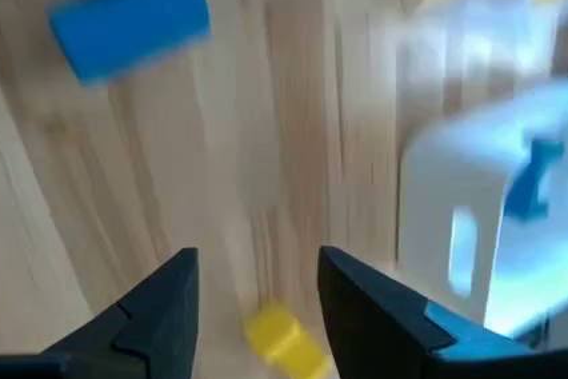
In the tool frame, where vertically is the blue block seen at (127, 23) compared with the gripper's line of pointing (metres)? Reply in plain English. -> Offset is 0.058 m up.
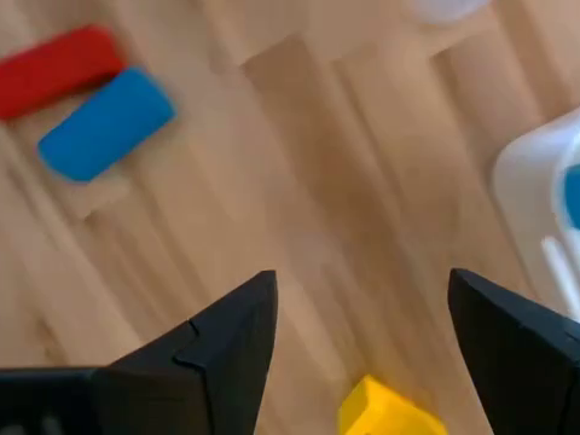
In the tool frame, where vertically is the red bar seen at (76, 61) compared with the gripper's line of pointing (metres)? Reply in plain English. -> Offset is 0.062 m up.
